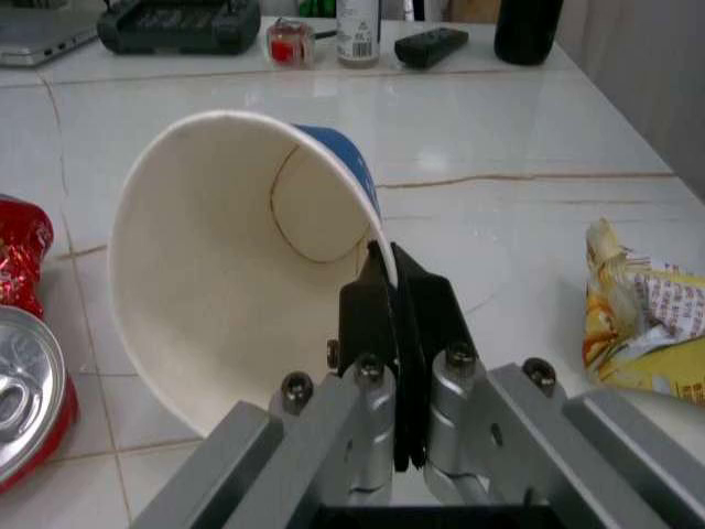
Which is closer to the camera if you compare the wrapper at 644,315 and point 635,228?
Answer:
The wrapper at 644,315
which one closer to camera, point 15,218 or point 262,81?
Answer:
Point 15,218
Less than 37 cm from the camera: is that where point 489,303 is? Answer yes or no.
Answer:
Yes
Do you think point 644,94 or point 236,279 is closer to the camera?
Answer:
Point 236,279
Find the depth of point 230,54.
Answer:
48.1 cm
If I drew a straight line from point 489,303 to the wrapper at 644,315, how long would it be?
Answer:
6.8 cm
